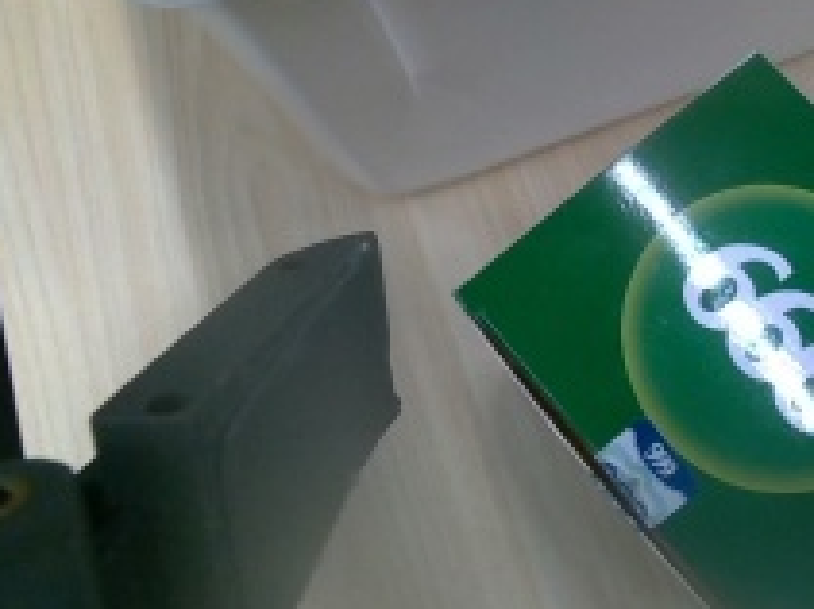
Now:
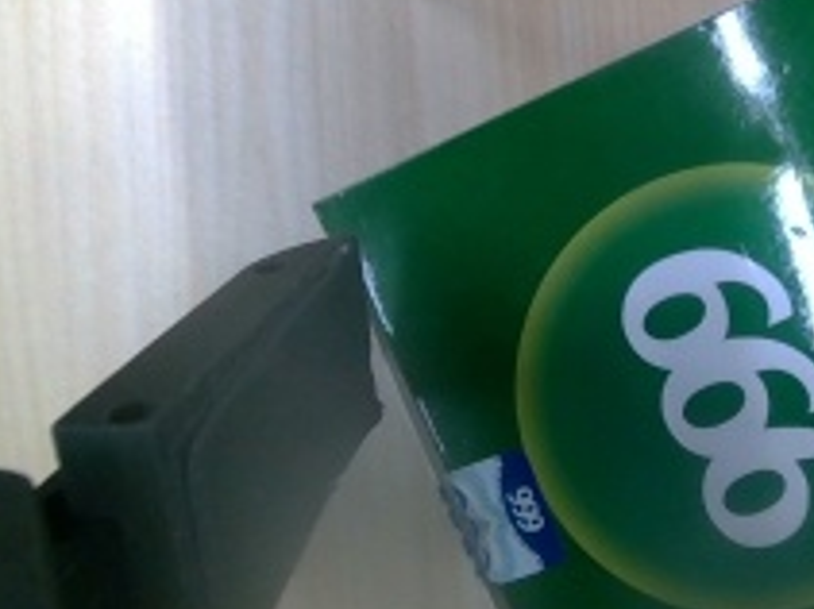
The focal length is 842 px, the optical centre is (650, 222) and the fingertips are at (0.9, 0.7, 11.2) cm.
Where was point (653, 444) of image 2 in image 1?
[733, 383]
